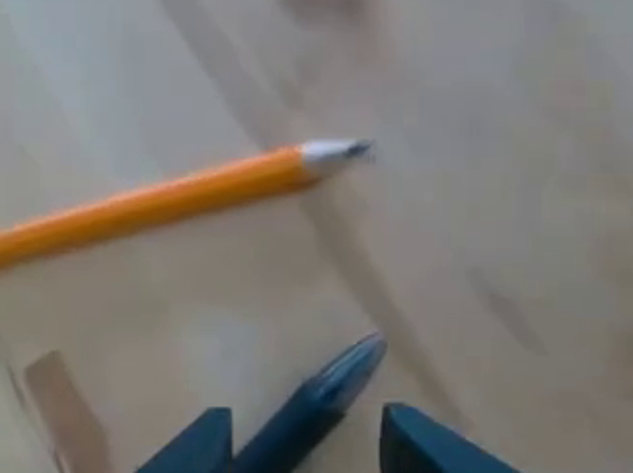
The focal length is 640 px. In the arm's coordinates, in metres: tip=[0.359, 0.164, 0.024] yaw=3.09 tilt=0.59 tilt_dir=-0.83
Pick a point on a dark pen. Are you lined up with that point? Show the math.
Dark pen: at (314, 407)
Where the gripper would land: (332, 421)
Offset right in the picture ≈ -0.004 m
Offset up in the picture ≈ 0.003 m
Picture right, in the arm's axes = (cos(yaw), sin(yaw)) = (cos(3.09), sin(3.09)) = (-0.999, 0.052)
Picture up, in the arm's axes = (-sin(yaw), cos(yaw)) = (-0.052, -0.999)
Move = offset right × picture right + offset up × picture up = -0.004 × (-0.999, 0.052) + 0.003 × (-0.052, -0.999) = (0.004, -0.003) m
New position = tip + move = (0.359, 0.164) + (0.004, -0.003) = (0.363, 0.161) m
Distance to move = √(0.004² + (-0.003)²) = 0.005 m
Lined up (within 0.02 m)? 0.005 < 0.02, so yes
